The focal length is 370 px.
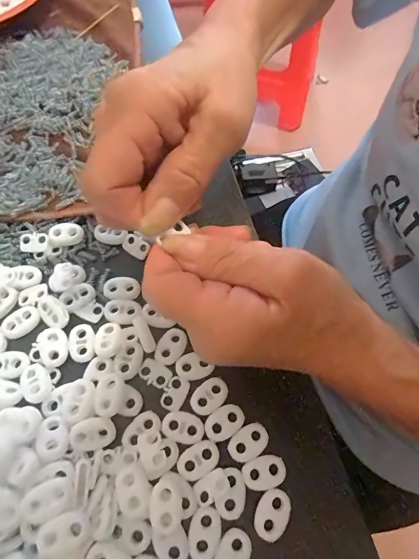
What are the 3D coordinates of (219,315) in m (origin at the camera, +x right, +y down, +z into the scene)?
(0.004, 0.015, 0.159)

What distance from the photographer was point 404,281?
266mm

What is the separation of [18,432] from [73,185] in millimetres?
164

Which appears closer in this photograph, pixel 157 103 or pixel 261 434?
pixel 157 103

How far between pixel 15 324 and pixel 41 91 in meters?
0.20

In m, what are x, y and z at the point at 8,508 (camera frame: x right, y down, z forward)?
(-0.091, 0.104, 0.168)

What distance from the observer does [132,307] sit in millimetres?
226

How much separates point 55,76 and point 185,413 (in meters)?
0.28

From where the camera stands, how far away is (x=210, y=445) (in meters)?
0.20

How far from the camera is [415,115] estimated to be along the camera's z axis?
0.697ft

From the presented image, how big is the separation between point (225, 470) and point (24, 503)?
0.10m

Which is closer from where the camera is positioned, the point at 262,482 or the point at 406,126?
the point at 262,482

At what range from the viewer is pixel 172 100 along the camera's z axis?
158mm

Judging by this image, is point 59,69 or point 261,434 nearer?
point 261,434

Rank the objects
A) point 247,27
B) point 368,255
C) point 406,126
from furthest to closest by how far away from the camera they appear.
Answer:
point 368,255
point 406,126
point 247,27

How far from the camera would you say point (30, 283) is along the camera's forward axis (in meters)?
0.23

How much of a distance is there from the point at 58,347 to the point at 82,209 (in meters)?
0.10

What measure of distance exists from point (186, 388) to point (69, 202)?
149 millimetres

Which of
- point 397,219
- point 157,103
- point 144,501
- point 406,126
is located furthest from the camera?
point 397,219

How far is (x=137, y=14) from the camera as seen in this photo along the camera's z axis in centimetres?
35.6

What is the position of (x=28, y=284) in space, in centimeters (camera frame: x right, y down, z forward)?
(-11.3, 0.3, 23.0)

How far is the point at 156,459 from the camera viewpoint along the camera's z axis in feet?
0.62

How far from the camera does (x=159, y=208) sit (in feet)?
0.56
